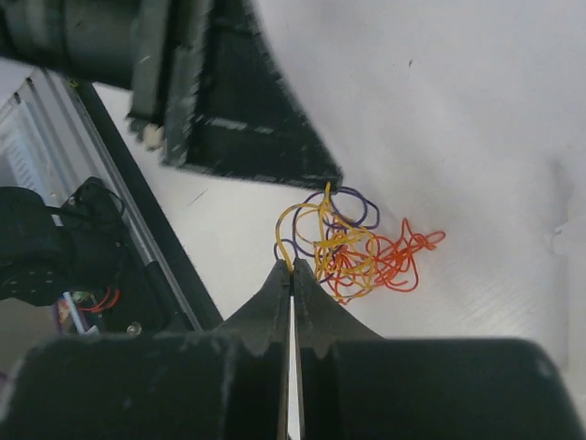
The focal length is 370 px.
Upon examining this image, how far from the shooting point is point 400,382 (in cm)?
3.1

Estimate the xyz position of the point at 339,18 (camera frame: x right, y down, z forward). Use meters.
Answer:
(0.044, -0.187, 0.338)

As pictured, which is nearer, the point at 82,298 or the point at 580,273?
the point at 580,273

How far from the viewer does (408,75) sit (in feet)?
1.00

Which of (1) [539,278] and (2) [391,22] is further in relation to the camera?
(2) [391,22]

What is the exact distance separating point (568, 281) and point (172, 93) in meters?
0.27

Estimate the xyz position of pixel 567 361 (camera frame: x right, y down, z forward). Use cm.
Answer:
(18.2, 9.4, 23.7)

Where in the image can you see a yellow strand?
(300,214)

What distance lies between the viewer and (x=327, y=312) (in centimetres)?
9.0

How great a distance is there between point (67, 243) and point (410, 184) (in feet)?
0.96

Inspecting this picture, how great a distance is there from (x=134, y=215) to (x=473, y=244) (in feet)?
1.09

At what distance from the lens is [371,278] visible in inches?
11.53

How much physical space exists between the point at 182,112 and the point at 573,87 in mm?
274

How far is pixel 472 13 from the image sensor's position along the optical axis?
29.3 centimetres

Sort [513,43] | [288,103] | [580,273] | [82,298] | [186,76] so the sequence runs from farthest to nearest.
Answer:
1. [82,298]
2. [513,43]
3. [580,273]
4. [288,103]
5. [186,76]

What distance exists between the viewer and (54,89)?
48.2cm

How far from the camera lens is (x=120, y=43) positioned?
152mm

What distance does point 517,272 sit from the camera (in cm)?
25.6
